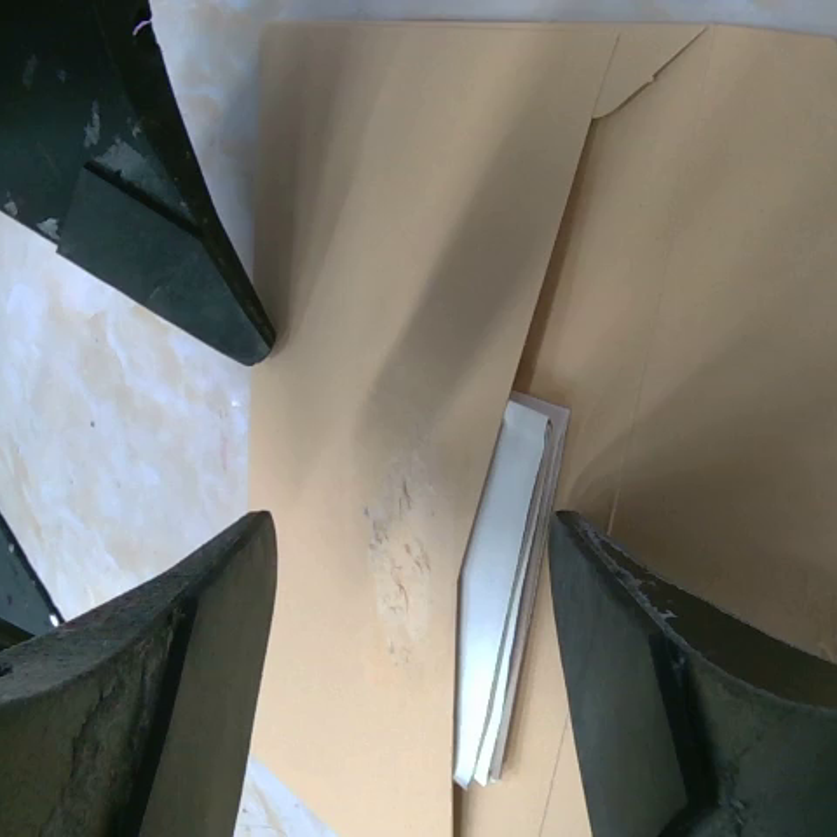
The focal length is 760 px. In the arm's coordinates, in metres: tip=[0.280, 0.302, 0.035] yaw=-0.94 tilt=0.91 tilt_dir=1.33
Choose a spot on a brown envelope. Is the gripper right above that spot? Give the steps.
Brown envelope: at (455, 135)
Where the gripper would land: (475, 501)
Error right in the image ≈ -0.004 m
Error up in the image ≈ 0.075 m
Image right, in the arm's axes = (cos(yaw), sin(yaw)) = (cos(-0.94), sin(-0.94)) = (0.590, -0.808)
Image up, in the arm's axes = (-sin(yaw), cos(yaw)) = (0.808, 0.590)
Move = error right · image right + error up · image up = -0.004 · (0.590, -0.808) + 0.075 · (0.808, 0.590) = (0.058, 0.047) m
Target = tip + move = (0.280, 0.302) + (0.058, 0.047) = (0.338, 0.349) m
Distance to move = √(0.058² + 0.047²) = 0.075 m
Lined up (within 0.02 m)? 0.075 ≥ 0.02, so no
